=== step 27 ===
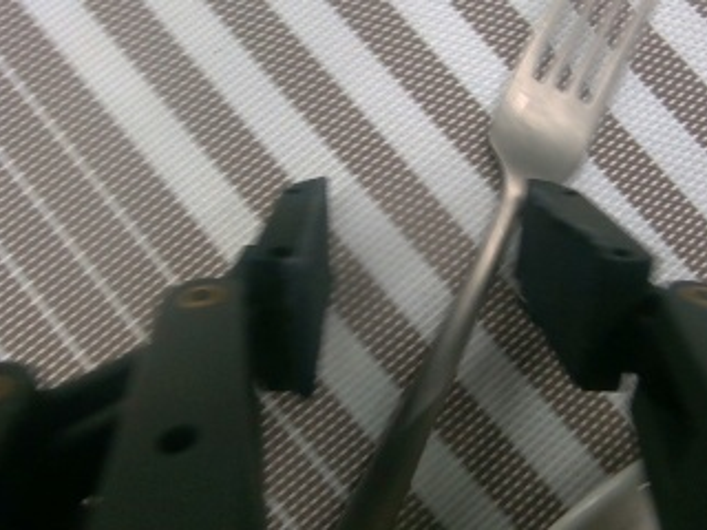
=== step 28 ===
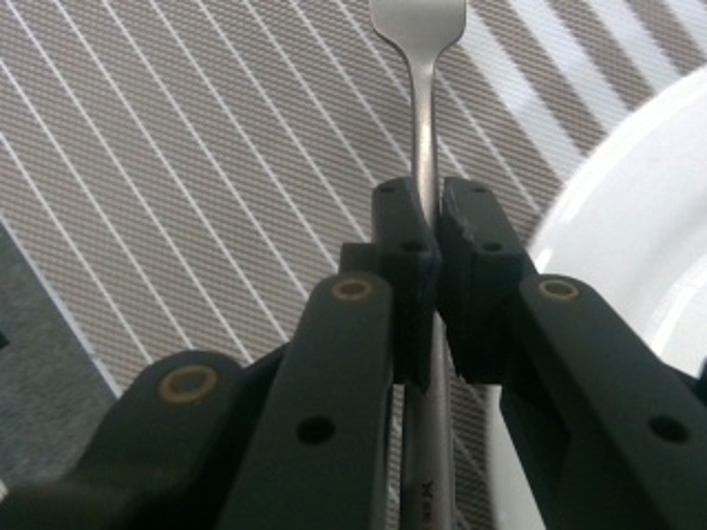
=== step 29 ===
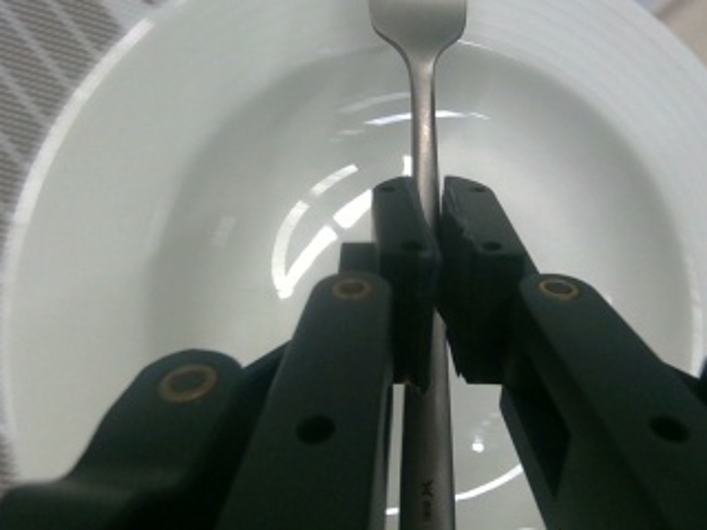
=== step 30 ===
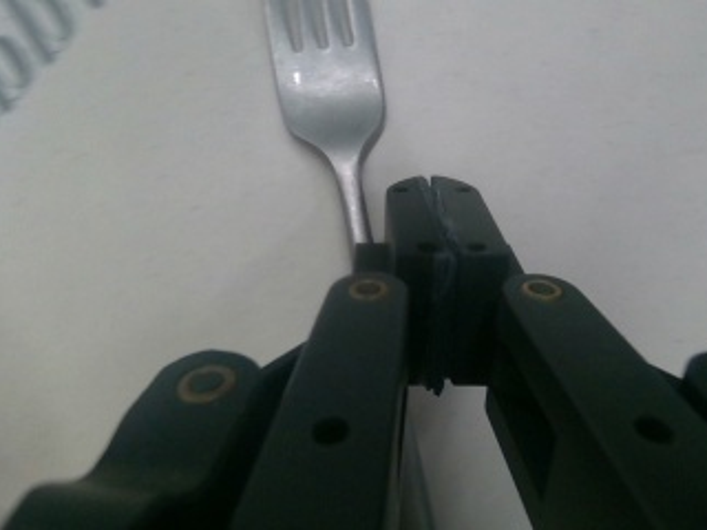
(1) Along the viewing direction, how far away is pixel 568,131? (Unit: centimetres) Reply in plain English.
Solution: I'd estimate 11.3cm.
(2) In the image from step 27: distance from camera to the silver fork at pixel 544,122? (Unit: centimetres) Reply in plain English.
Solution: It's 10.3cm away.
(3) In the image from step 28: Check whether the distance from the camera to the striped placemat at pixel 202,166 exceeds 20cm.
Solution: No.
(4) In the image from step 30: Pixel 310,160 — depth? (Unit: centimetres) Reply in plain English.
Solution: 11.0cm.
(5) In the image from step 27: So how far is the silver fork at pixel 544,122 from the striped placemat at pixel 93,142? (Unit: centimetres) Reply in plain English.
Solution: Close to 10.1cm.
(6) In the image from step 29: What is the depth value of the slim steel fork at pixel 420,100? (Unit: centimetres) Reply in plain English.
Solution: Roughly 12.2cm from the viewpoint.
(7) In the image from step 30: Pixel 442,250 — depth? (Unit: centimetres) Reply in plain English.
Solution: Estimated at 8.3cm.
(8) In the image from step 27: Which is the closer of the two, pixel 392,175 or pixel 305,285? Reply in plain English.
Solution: It looks like pixel 305,285 is nearer.
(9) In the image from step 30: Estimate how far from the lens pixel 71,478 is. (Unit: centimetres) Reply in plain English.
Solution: 10.5cm, roughly.
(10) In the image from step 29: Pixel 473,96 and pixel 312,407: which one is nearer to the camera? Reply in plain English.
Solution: Pixel 312,407 is the nearer one.
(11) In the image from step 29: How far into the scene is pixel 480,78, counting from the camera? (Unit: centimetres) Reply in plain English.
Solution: About 14.7cm.
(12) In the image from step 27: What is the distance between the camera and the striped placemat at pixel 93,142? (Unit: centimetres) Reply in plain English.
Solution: Close to 11.3cm.
